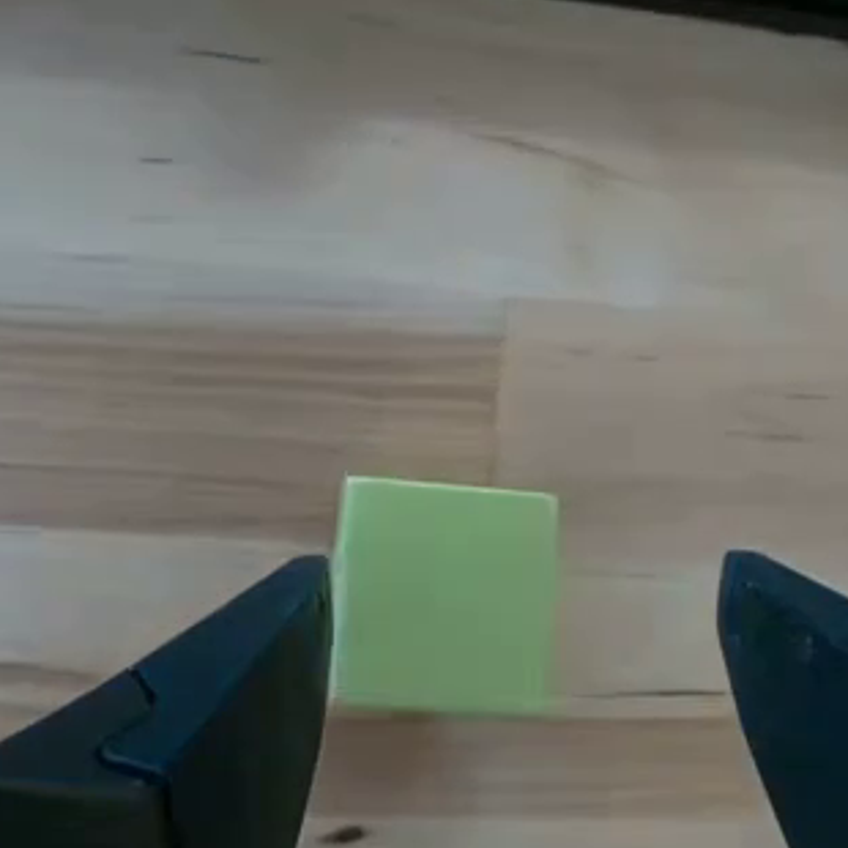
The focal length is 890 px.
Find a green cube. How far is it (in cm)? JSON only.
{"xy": [447, 594], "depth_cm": 12.1}
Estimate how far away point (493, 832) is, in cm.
15.0
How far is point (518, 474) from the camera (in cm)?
15.3
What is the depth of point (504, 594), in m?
0.121
